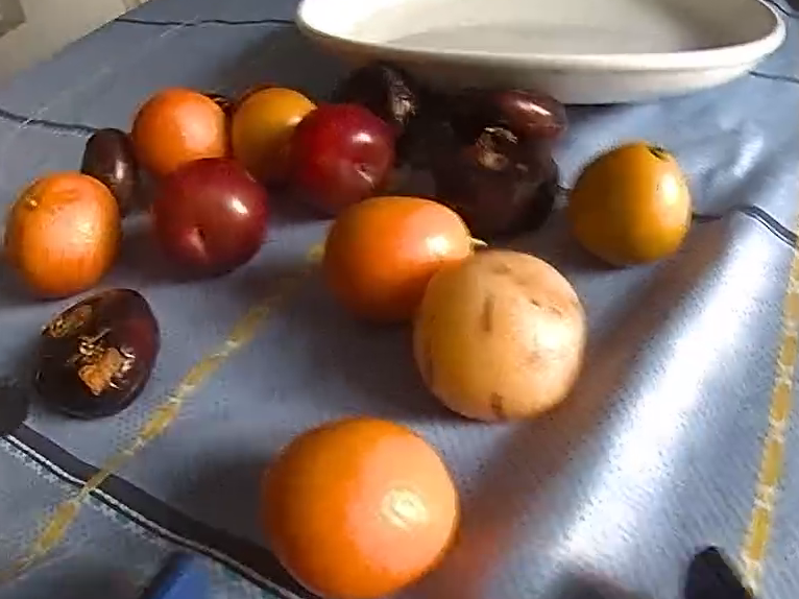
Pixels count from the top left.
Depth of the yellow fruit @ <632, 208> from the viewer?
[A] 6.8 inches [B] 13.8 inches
[A]
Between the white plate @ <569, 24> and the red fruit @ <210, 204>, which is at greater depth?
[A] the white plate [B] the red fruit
[A]
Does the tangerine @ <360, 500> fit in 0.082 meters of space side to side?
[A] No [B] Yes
[B]
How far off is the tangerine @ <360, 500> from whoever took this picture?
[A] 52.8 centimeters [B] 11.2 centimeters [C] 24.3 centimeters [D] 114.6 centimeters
[B]
